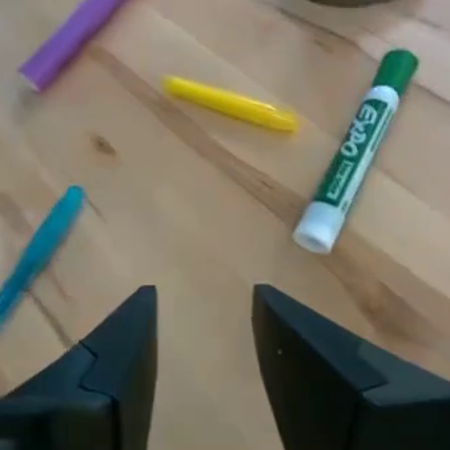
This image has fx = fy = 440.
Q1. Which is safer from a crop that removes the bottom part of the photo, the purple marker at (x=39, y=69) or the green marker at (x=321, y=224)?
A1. the purple marker

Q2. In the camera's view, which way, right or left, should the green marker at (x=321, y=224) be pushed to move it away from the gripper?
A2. right

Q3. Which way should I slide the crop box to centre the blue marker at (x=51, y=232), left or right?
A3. left

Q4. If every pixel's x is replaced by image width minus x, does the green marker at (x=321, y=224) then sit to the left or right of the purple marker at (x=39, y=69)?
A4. left

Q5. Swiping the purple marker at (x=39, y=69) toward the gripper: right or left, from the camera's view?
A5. right

